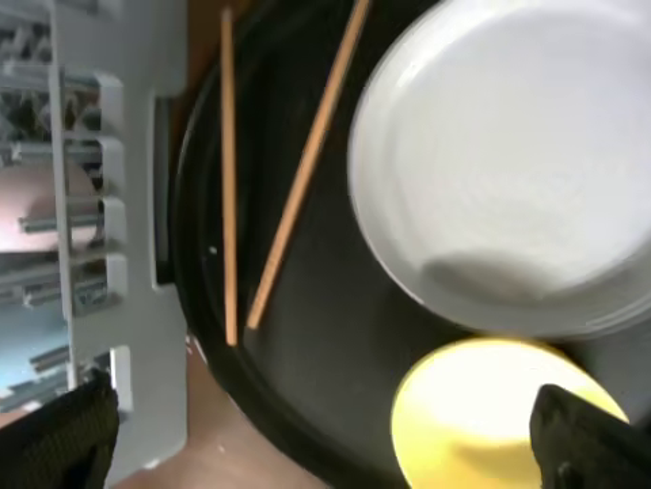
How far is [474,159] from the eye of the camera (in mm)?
256

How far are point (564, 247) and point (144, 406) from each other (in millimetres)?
325

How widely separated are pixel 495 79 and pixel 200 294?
10.24 inches

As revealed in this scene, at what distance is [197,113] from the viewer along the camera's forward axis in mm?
318

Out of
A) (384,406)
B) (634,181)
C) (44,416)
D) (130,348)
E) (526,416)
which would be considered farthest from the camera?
(130,348)

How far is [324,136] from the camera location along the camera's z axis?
0.294m

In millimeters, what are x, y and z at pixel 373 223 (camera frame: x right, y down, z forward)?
(30, -13, 274)

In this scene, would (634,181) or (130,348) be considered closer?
(634,181)

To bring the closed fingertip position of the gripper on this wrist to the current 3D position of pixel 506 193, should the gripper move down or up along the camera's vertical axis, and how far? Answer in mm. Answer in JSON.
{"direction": "up", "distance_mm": 64}

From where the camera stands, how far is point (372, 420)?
1.021 feet

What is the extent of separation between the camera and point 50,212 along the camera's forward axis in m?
0.329

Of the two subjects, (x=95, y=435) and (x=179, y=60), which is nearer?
(x=95, y=435)

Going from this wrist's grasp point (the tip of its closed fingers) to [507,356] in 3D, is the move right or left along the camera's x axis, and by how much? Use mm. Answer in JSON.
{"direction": "right", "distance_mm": 102}

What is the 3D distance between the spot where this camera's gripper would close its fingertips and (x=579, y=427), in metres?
0.049

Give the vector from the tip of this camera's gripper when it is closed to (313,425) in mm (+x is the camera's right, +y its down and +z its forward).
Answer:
(-8, 103, 239)

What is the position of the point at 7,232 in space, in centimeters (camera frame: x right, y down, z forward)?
(-22.8, -0.8, 31.0)

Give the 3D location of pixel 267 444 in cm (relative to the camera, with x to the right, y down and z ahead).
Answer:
(-4.8, 16.6, 36.3)

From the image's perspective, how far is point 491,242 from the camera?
0.848 feet

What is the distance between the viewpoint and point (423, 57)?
0.251 meters

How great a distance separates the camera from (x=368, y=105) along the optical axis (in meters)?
0.259

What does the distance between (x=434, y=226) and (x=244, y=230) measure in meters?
0.142

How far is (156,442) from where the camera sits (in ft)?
1.213

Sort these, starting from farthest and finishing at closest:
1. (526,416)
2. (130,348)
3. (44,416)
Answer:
(130,348) → (526,416) → (44,416)

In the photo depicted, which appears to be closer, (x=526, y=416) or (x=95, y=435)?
(x=95, y=435)

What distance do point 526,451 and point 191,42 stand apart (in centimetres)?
36.1

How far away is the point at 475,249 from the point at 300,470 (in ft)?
0.746

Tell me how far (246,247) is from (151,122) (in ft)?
0.370
